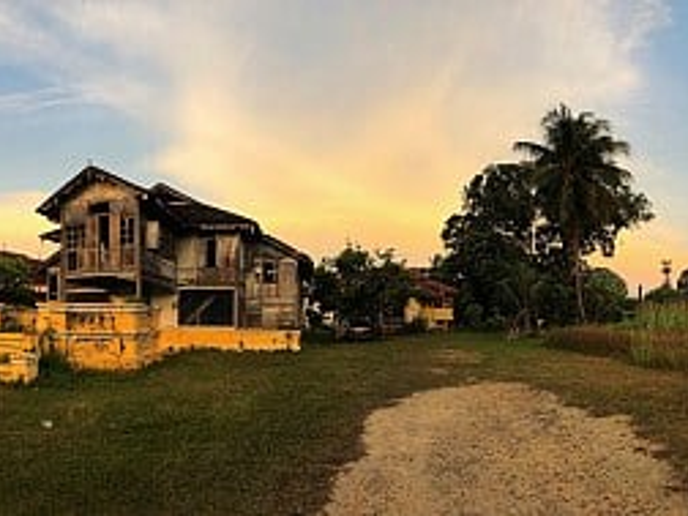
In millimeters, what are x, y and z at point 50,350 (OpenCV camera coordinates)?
(-5080, 1661, 20823)

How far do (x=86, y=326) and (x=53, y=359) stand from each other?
1.04m

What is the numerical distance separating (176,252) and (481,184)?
21.8 metres

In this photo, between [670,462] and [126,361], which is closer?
[670,462]

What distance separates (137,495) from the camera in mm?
9096

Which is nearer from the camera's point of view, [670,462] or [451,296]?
[670,462]

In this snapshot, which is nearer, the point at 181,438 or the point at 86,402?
the point at 181,438

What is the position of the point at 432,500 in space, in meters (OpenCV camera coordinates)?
(0.71, 1.89, 8.47)

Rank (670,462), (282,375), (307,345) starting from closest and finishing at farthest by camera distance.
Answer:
(670,462)
(282,375)
(307,345)

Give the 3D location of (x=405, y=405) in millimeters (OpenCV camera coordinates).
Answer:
(849, 1958, 14501)

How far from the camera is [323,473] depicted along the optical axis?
9.78 meters

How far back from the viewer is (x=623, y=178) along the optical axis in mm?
43596

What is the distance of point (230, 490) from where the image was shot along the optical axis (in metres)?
9.23

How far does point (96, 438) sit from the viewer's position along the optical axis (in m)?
12.1

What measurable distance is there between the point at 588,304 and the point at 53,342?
30862 millimetres

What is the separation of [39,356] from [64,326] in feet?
4.82

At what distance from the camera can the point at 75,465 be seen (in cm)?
1046

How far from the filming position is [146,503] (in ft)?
29.0

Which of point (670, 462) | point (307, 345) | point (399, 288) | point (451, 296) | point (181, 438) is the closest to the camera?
point (670, 462)

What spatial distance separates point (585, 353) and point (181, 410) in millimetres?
14390

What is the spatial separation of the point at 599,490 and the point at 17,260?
45.4 metres

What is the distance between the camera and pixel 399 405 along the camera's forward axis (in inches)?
571

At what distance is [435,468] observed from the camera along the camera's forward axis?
32.0ft
